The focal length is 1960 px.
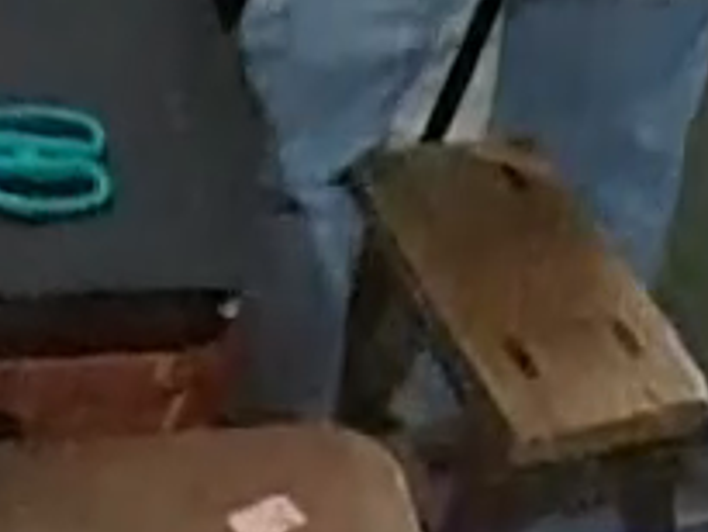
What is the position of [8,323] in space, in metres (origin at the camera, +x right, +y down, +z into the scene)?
(-0.179, 0.029, 1.020)

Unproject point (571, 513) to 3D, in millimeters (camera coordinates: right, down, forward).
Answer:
(244, 277, 2213)

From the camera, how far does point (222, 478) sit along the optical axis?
3.423 feet

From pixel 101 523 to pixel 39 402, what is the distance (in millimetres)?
87

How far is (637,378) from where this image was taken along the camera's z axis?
1495 mm

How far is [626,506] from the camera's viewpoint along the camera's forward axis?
7.307 feet

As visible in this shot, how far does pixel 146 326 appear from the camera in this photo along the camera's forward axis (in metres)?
1.040

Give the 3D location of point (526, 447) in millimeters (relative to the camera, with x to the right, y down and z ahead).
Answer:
(132, 138, 1506)

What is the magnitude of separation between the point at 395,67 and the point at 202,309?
2.422 ft

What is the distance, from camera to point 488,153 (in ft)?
5.854

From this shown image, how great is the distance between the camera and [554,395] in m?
1.491

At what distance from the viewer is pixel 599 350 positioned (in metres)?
1.503

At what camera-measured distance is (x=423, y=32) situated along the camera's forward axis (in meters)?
1.702

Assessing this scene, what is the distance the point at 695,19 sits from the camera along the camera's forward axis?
182.1 centimetres

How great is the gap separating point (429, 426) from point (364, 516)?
3.696 ft

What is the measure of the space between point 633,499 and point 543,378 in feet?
2.537
